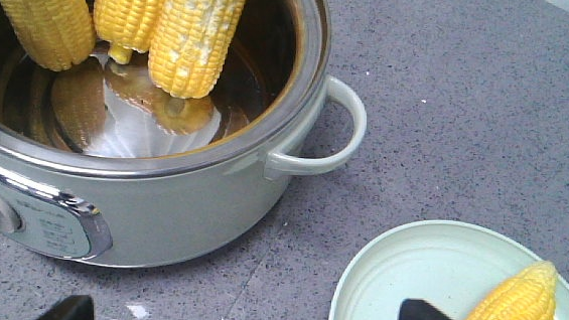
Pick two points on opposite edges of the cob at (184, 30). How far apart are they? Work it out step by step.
Actual size ≈ 4.7 cm
Edge pixels: (158, 21), (228, 46)
Apparent size = sqrt((228 - 158)^2 + (46 - 21)^2) = 74 px
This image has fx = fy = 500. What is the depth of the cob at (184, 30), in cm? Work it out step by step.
Depth = focal length * actual size / apparent size = 500 * 4.7 / 74 = 31.8 cm
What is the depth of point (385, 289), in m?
0.365
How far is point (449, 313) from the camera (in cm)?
36.6
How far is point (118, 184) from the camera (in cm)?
24.1
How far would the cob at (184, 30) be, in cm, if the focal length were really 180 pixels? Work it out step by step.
Depth = focal length * actual size / apparent size = 180 * 4.7 / 74 = 11.4 cm
